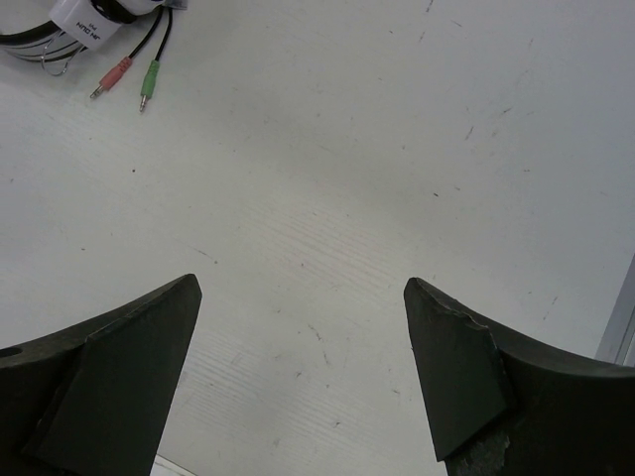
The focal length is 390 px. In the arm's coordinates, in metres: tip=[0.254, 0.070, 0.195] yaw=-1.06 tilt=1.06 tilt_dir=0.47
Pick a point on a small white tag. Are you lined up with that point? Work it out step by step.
Small white tag: at (75, 17)
Spot straight below the gripper: (294, 300)
Gap right in the image: about -0.171 m
Gap up in the image: about 0.207 m
Image right, in the arm's axes = (cos(yaw), sin(yaw)) = (cos(-1.06), sin(-1.06)) = (0.489, -0.872)
Image up, in the arm's axes = (-sin(yaw), cos(yaw)) = (0.872, 0.489)
Move = gap right * image right + gap up * image up = -0.171 * (0.489, -0.872) + 0.207 * (0.872, 0.489) = (0.097, 0.250) m
Target = tip + move = (0.254, 0.070) + (0.097, 0.250) = (0.351, 0.320) m
Distance to move = sqrt(0.097^2 + 0.250^2) = 0.268 m
Lined up (within 0.02 m)? 0.268 >= 0.02, so no
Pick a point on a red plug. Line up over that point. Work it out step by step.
Red plug: at (117, 71)
Spot straight below the gripper: (294, 300)
Gap right in the image: about -0.159 m
Gap up in the image: about 0.195 m
Image right, in the arm's axes = (cos(yaw), sin(yaw)) = (cos(-1.06), sin(-1.06)) = (0.489, -0.872)
Image up, in the arm's axes = (-sin(yaw), cos(yaw)) = (0.872, 0.489)
Move = gap right * image right + gap up * image up = -0.159 * (0.489, -0.872) + 0.195 * (0.872, 0.489) = (0.092, 0.234) m
Target = tip + move = (0.254, 0.070) + (0.092, 0.234) = (0.346, 0.304) m
Distance to move = sqrt(0.092^2 + 0.234^2) = 0.251 m
Lined up before moving (within 0.02 m)? 0.251 >= 0.02, so no
